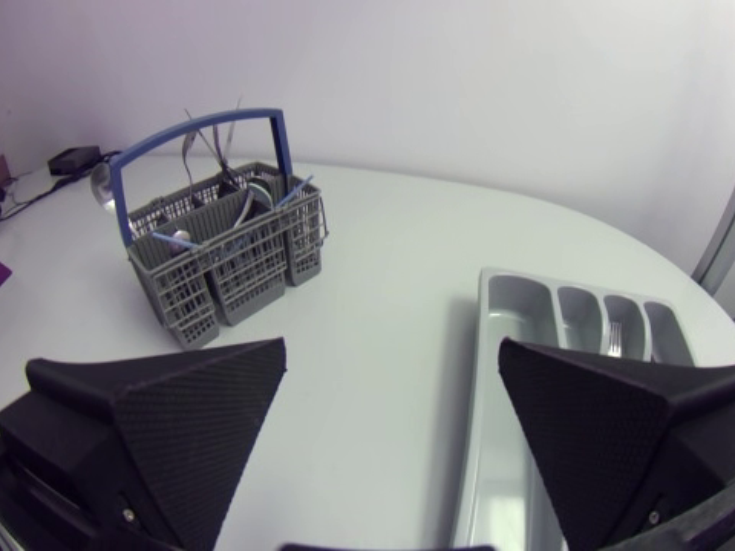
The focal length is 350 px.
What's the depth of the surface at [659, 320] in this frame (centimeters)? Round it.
34
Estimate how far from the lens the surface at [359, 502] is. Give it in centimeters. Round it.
24
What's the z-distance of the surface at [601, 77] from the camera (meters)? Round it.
0.50
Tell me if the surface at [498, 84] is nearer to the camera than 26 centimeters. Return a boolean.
false
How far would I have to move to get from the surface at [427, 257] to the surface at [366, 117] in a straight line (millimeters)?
374
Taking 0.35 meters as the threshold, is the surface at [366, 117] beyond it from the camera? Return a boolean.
true
